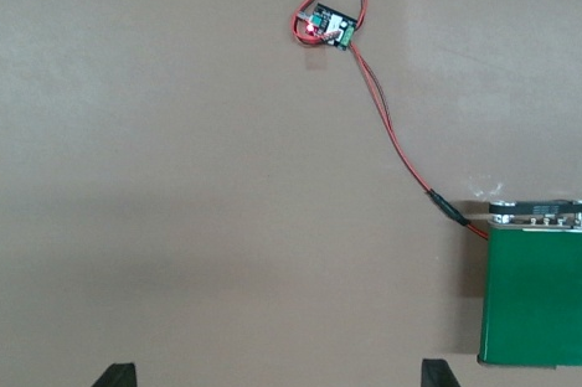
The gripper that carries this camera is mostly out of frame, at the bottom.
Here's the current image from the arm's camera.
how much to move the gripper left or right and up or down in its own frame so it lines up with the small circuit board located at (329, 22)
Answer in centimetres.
right: 2.8 centimetres / up: 21.3 centimetres

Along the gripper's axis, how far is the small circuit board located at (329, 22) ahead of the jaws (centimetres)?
38.1 centimetres

